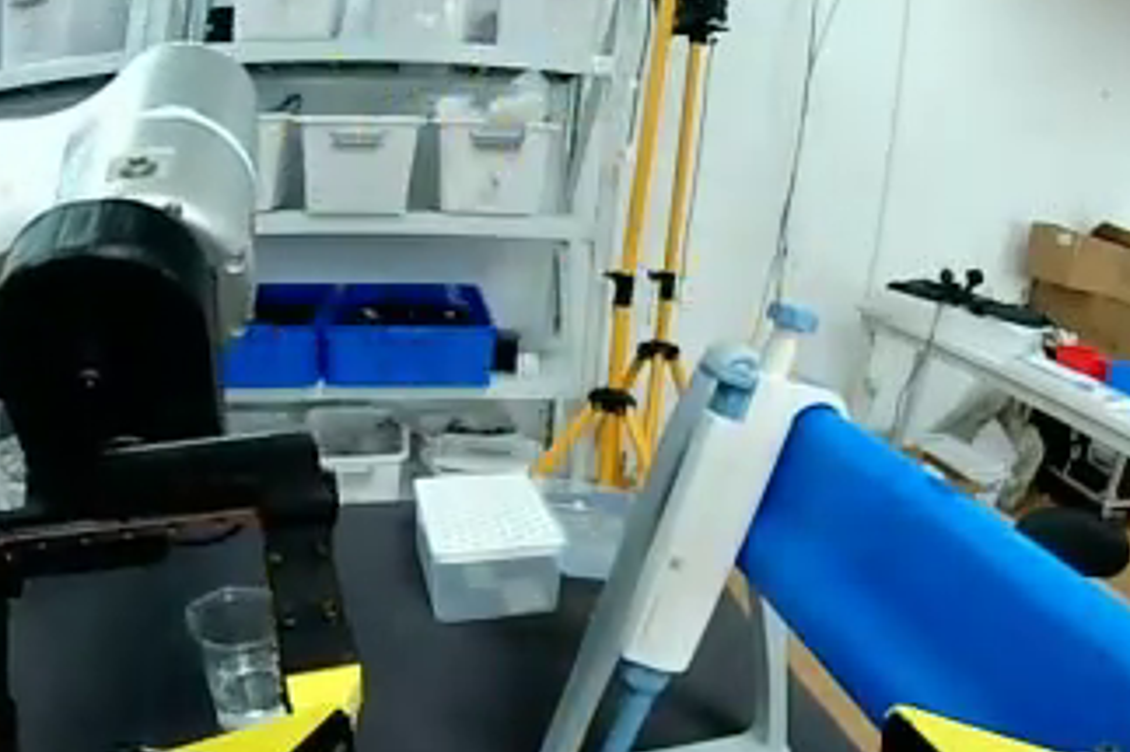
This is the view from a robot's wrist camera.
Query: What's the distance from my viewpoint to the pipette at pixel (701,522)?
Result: Approximately 0.261m
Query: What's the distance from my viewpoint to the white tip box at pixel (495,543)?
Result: Approximately 0.553m
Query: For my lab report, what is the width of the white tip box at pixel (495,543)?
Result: Approximately 0.113m
